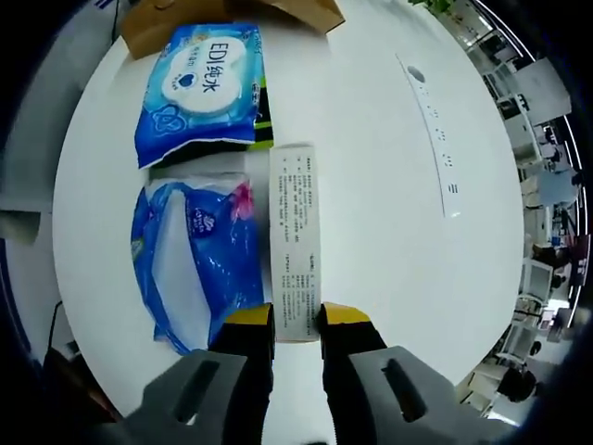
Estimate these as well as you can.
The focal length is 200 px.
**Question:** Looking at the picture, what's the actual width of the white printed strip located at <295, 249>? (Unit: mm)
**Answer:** 26 mm.

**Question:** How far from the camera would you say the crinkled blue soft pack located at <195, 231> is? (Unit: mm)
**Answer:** 104 mm.

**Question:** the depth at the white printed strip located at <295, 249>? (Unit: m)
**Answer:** 0.106 m.

